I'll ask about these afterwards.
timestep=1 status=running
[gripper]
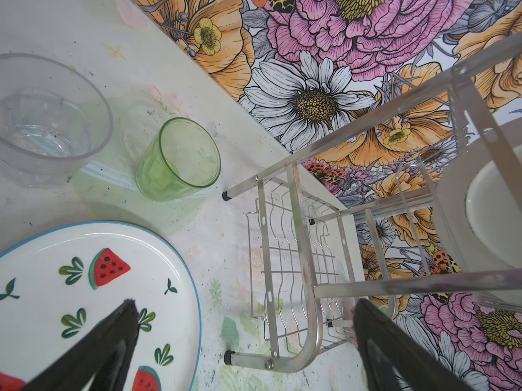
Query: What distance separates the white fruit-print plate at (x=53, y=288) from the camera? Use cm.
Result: 18.0 centimeters
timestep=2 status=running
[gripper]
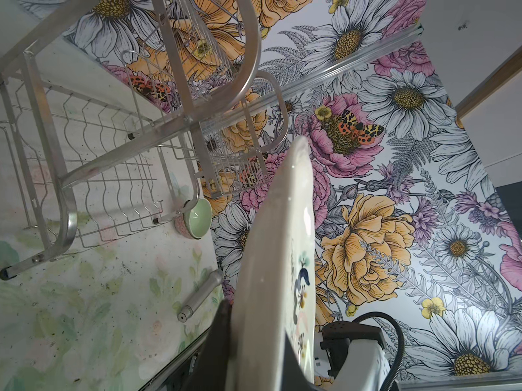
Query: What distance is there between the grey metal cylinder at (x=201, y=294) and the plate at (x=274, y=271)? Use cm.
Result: 65.0 centimeters
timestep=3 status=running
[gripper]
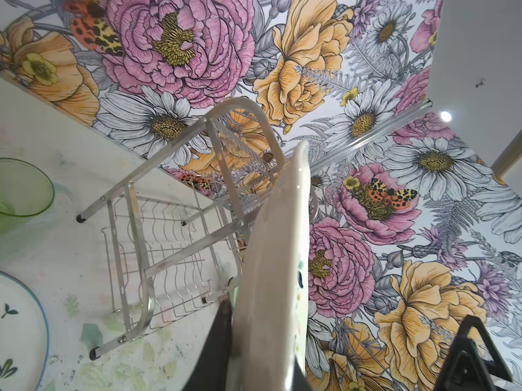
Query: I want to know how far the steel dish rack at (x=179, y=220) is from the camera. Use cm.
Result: 69.6 centimeters
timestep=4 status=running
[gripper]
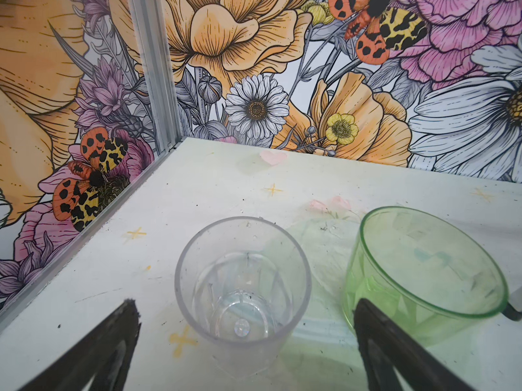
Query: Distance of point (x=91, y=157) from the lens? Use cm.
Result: 30.9 centimeters
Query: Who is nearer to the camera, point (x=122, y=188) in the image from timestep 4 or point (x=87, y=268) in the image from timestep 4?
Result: point (x=87, y=268) in the image from timestep 4
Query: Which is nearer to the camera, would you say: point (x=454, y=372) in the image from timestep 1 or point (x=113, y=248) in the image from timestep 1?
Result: point (x=113, y=248) in the image from timestep 1
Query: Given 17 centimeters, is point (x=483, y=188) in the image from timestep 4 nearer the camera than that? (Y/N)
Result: N
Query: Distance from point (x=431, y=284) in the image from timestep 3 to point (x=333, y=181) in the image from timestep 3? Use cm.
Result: 46.2 centimeters
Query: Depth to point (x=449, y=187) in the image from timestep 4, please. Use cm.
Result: 37.9 centimeters
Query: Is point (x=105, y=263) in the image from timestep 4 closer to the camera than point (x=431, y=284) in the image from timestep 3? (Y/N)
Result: Y
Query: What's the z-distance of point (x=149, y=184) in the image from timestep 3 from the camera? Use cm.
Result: 64.2 centimeters
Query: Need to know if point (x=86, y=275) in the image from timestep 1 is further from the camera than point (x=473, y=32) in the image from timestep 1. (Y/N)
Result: N
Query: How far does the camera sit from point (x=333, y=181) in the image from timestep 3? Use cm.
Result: 98.6 centimeters
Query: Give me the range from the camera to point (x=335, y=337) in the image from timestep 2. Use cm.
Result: 47.5 centimeters
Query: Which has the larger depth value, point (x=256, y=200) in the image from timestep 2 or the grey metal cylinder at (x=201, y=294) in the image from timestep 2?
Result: point (x=256, y=200) in the image from timestep 2
